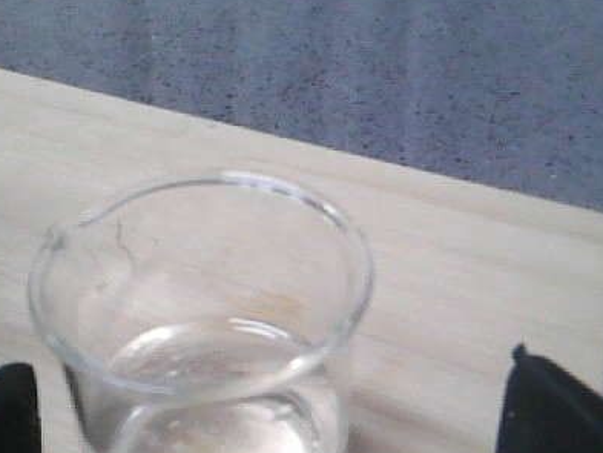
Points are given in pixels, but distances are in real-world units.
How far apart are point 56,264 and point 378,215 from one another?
0.121 m

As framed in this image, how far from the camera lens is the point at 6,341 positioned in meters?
0.176

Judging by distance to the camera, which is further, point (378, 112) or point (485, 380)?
point (378, 112)

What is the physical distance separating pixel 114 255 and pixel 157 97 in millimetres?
203

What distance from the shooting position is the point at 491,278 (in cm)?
19.5

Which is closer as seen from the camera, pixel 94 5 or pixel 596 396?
pixel 596 396

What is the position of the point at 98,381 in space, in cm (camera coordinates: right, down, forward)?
(-2.7, 2.0, 9.9)

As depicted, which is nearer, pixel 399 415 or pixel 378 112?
pixel 399 415

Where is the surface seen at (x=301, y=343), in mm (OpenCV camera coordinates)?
(0, 22, 140)

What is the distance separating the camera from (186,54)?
0.353m

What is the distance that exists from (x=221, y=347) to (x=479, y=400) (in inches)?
2.35

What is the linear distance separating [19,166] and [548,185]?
0.178 meters

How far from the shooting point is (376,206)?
220 millimetres

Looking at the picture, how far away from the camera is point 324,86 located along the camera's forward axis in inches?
12.82

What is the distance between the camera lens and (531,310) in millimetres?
186

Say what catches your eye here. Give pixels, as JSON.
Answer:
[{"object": "beaker", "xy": [201, 380]}]

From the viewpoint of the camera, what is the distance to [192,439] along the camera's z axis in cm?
12.6

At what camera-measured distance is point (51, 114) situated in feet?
0.866
